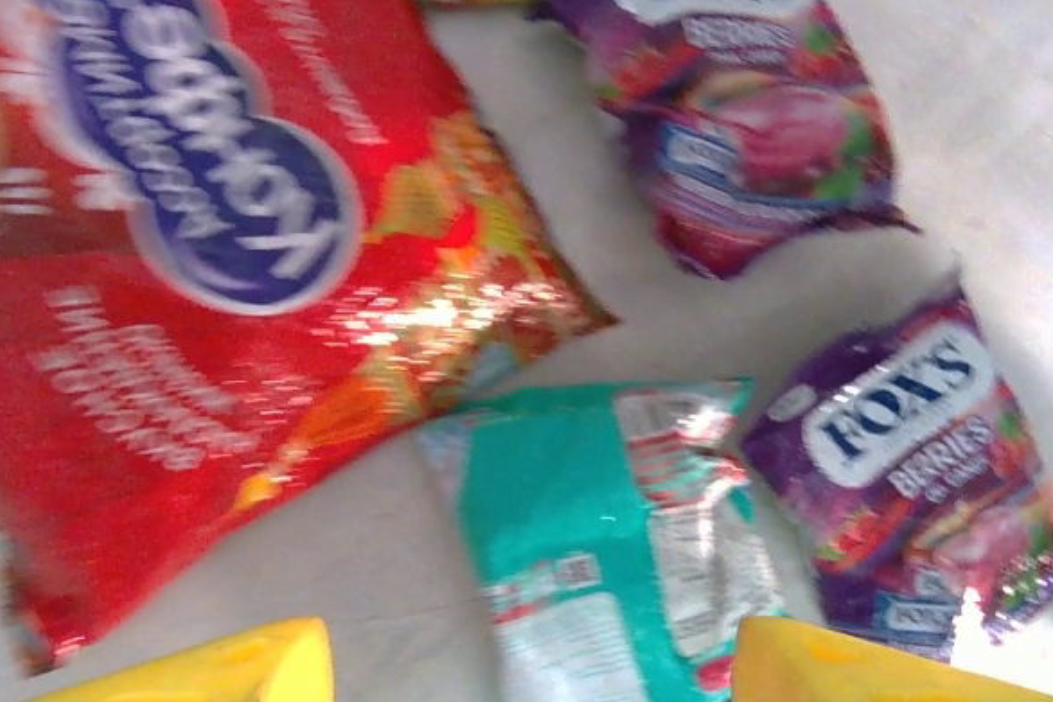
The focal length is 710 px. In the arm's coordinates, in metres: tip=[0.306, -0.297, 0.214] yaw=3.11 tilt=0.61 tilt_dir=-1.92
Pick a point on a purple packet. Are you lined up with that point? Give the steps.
Purple packet: at (893, 447)
Spot straight below the gripper: (425, 534)
Gap right in the image ≈ 0.190 m
Gap up in the image ≈ 0.034 m
Image right, in the arm's axes = (cos(yaw), sin(yaw)) = (cos(3.11), sin(3.11)) = (-1.000, 0.032)
Image up, in the arm's axes = (-sin(yaw), cos(yaw)) = (-0.032, -1.000)
Move = gap right × image right + gap up × image up = 0.190 × (-1.000, 0.032) + 0.034 × (-0.032, -1.000) = (-0.191, -0.028) m
New position = tip + move = (0.306, -0.297) + (-0.191, -0.028) = (0.115, -0.325) m
Distance to move = √((-0.191)² + (-0.028)²) = 0.193 m
Lined up (within 0.02 m)? 0.193 ≥ 0.02, so no
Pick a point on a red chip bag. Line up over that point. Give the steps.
Red chip bag: at (256, 243)
Spot straight below the gripper: (425, 534)
Gap right in the image ≈ -0.056 m
Gap up in the image ≈ 0.091 m
Image right, in the arm's axes = (cos(yaw), sin(yaw)) = (cos(3.11), sin(3.11)) = (-1.000, 0.032)
Image up, in the arm's axes = (-sin(yaw), cos(yaw)) = (-0.032, -1.000)
Move = gap right × image right + gap up × image up = -0.056 × (-1.000, 0.032) + 0.091 × (-0.032, -1.000) = (0.053, -0.093) m
New position = tip + move = (0.306, -0.297) + (0.053, -0.093) = (0.359, -0.390) m
Distance to move = √(0.053² + (-0.093)²) = 0.107 m
Lined up before moving (within 0.02 m)? 0.107 ≥ 0.02, so no
